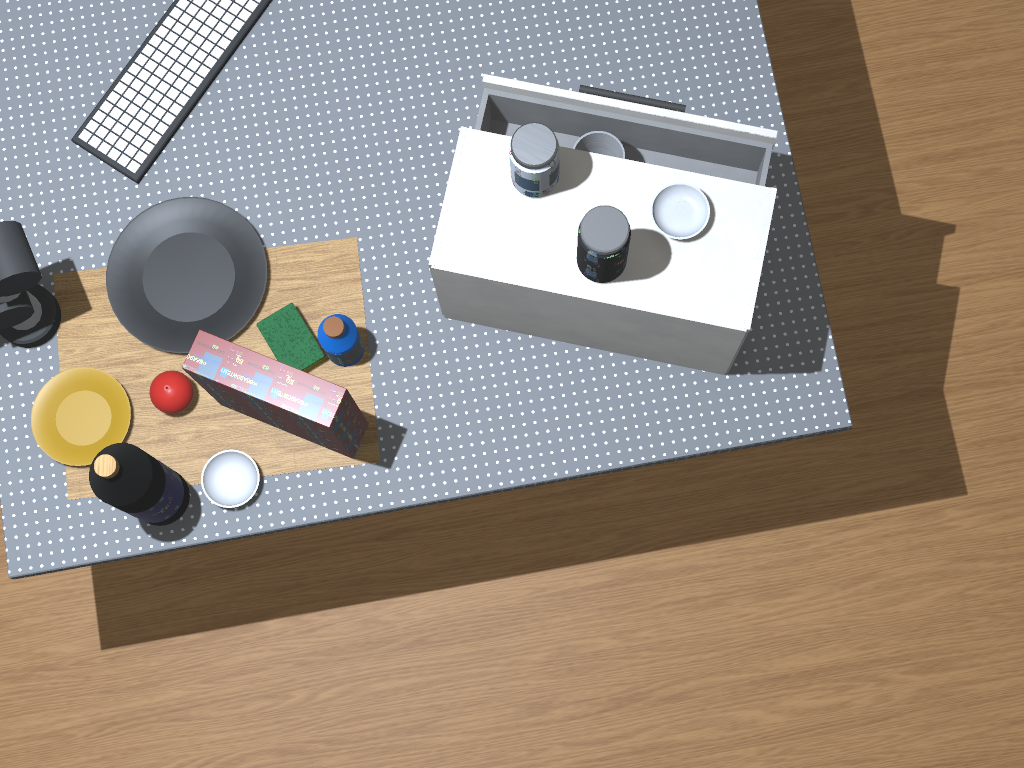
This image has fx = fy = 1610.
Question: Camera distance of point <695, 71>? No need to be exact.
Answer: approx. 2.6m

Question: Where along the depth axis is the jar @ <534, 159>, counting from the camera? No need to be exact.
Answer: approx. 2.1m

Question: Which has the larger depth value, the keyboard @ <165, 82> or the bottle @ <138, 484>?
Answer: the keyboard

